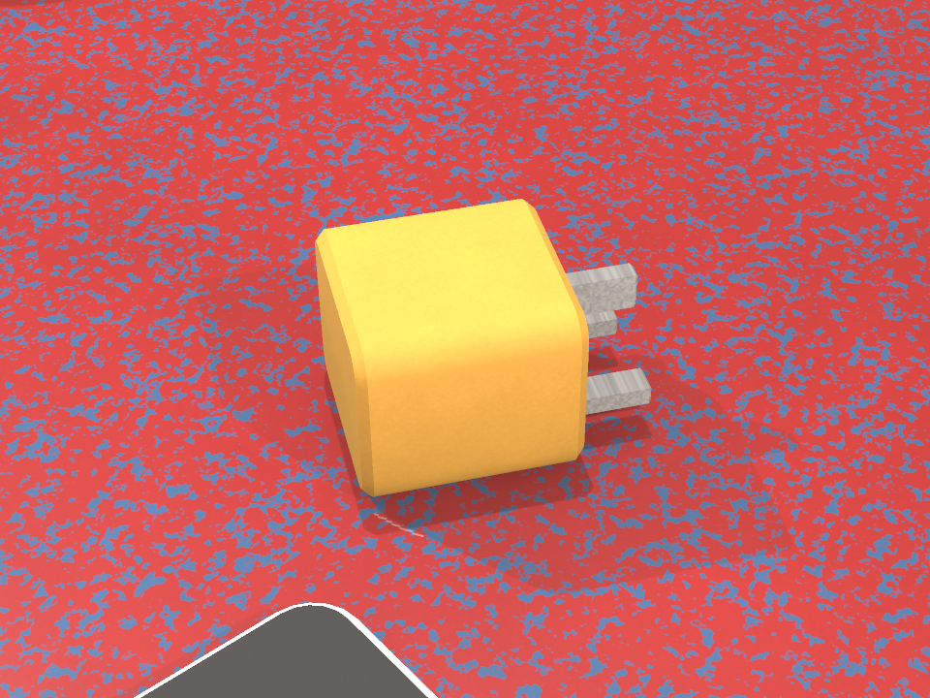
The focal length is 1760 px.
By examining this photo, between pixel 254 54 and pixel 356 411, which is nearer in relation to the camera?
pixel 356 411

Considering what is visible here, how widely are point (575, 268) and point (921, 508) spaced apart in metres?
0.098

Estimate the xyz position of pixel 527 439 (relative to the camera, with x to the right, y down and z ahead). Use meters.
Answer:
(0.012, 0.017, 0.335)

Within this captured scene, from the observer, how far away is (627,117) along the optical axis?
0.440 metres

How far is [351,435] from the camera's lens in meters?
0.339

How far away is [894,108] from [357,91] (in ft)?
0.445

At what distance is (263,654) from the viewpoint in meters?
0.300

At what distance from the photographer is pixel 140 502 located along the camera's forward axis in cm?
34.0

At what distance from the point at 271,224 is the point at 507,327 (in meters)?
0.105

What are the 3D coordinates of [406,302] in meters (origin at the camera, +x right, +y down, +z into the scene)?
(-0.011, -0.009, 0.325)

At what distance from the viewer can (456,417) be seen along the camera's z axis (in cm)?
32.7

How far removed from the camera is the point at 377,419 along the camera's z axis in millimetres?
322

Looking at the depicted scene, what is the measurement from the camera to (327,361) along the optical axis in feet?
1.181

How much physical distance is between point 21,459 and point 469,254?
0.322ft

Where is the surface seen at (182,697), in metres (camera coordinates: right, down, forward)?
(-0.047, 0.058, 0.294)

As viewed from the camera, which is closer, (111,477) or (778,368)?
(111,477)

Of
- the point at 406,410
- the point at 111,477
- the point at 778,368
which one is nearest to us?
the point at 406,410

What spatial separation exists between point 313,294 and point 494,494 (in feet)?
0.241

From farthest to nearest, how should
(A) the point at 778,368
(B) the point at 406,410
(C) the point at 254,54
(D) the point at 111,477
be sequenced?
(C) the point at 254,54 → (A) the point at 778,368 → (D) the point at 111,477 → (B) the point at 406,410

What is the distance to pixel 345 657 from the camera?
0.983 feet

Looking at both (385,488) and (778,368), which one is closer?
(385,488)

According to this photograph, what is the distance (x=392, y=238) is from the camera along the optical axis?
340 mm

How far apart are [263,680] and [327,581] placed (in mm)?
32
